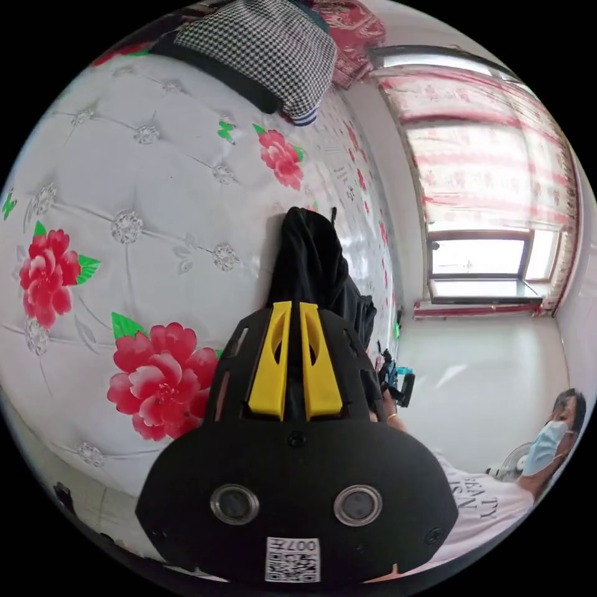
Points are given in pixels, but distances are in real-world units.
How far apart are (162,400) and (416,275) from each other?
6.386 feet

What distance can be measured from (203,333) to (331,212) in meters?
0.399

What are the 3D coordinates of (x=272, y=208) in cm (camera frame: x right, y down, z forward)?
(-4.1, -14.2, 23.6)

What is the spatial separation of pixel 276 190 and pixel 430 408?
181.7 centimetres

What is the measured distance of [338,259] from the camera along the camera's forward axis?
0.307 meters

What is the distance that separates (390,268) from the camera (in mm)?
1328

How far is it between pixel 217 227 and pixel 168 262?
0.219 feet

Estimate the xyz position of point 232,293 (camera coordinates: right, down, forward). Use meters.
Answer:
(-0.074, -0.011, 0.185)

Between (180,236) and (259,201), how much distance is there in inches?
4.91

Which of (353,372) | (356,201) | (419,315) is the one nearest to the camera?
(353,372)

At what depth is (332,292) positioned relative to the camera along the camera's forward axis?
11.34 inches

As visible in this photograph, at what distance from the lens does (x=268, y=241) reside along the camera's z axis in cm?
22.9

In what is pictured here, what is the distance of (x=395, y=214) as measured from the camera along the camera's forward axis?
4.035ft

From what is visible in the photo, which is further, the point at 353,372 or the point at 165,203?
the point at 165,203

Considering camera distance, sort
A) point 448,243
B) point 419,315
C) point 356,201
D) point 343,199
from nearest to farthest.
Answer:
point 343,199, point 356,201, point 448,243, point 419,315

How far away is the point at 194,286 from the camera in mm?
149

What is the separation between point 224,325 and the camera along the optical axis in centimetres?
17.5

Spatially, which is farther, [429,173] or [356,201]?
[429,173]

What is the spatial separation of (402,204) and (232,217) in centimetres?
149.7

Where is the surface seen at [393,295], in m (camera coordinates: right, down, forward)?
(0.872, -0.078, 1.500)

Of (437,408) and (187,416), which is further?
(437,408)

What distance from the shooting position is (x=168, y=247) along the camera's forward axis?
0.126 metres

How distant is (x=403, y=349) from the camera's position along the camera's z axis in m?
1.663
